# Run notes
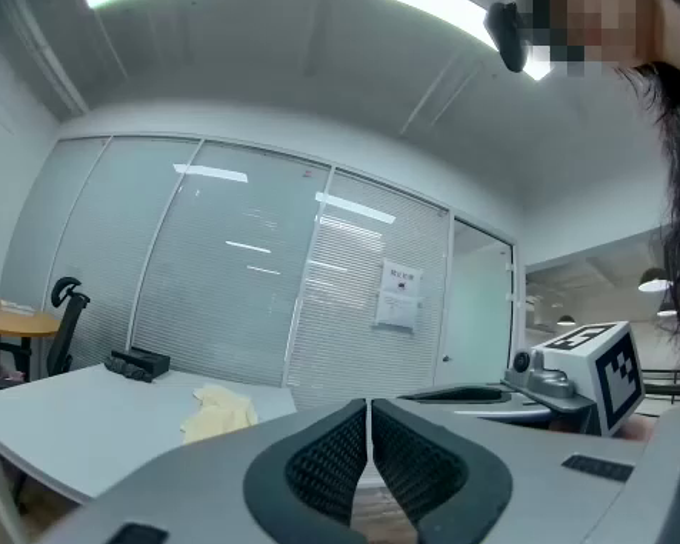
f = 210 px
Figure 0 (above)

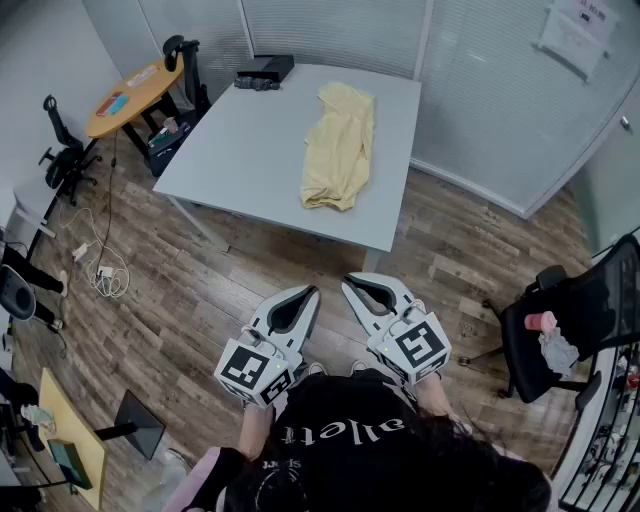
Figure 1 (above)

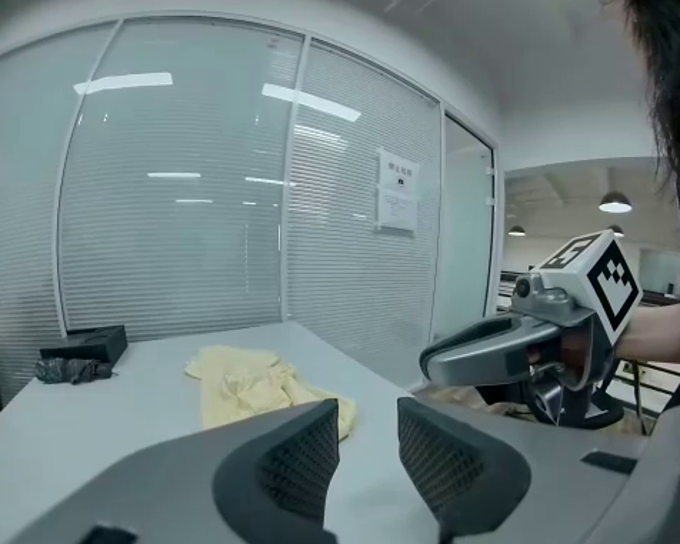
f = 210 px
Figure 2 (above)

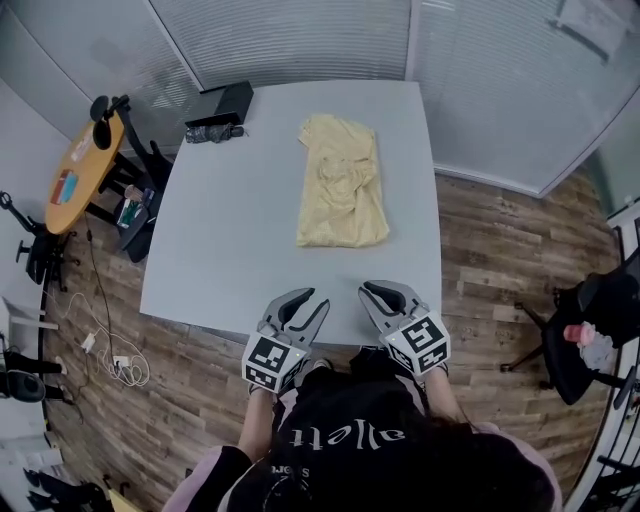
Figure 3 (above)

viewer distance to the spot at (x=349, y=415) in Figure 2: 0.33 m.
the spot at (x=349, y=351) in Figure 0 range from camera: 1.36 m.
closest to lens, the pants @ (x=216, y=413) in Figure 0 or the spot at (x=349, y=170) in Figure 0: The pants @ (x=216, y=413) in Figure 0.
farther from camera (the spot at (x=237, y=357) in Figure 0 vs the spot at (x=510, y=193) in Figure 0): The spot at (x=510, y=193) in Figure 0.
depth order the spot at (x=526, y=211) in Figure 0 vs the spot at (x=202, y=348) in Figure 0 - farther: The spot at (x=526, y=211) in Figure 0.
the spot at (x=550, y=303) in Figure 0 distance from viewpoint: 2.46 m.
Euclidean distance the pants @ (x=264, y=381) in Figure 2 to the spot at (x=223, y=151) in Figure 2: 0.97 m.
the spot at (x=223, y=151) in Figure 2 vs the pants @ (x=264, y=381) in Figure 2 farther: The spot at (x=223, y=151) in Figure 2.
